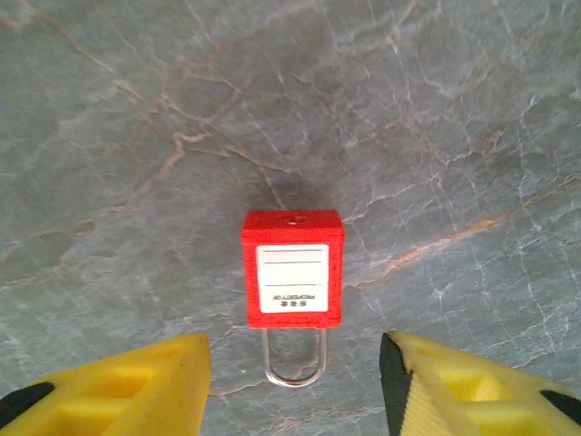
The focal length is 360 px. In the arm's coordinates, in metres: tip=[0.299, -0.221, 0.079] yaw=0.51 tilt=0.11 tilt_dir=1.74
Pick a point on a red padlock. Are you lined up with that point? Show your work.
Red padlock: at (292, 282)
Spot straight below the gripper: (287, 268)
Gap right in the image: about 0.002 m
Gap up in the image: about -0.005 m
Image right, in the arm's axes = (cos(yaw), sin(yaw)) = (cos(0.51), sin(0.51)) = (0.873, 0.488)
Image up, in the arm's axes = (-sin(yaw), cos(yaw)) = (-0.488, 0.873)
Move = gap right * image right + gap up * image up = 0.002 * (0.873, 0.488) + (-0.005) * (-0.488, 0.873) = (0.004, -0.003) m
New position = tip + move = (0.299, -0.221) + (0.004, -0.003) = (0.303, -0.224) m
Distance to move = sqrt(0.004^2 + (-0.003)^2) = 0.005 m
Lined up (within 0.02 m)? 0.005 < 0.02, so yes
